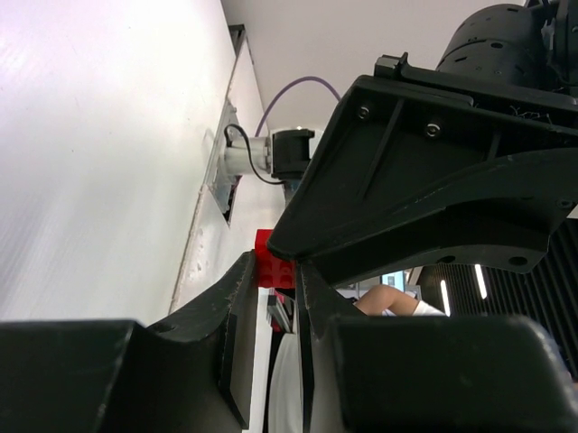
Depth to the spot at 280,302, please.
A) 528 mm B) 1017 mm
Answer:
B)
Give me the depth of the spot at 275,37.
A) 757 mm B) 535 mm C) 1071 mm D) 1516 mm
Answer:
A)
which is nearer, the spot at 439,69 or the spot at 484,101
A) the spot at 484,101 B) the spot at 439,69
Answer:
A)
Compared with the spot at 421,242, is the spot at 160,371 closer to the camera?
A) No B) Yes
Answer:
B)
Can you measure the spot at 160,371 to the spot at 481,69?
A) 186 mm B) 357 mm
Answer:
A)
Estimate depth: the spot at 481,69.
A) 168 mm B) 350 mm
Answer:
A)
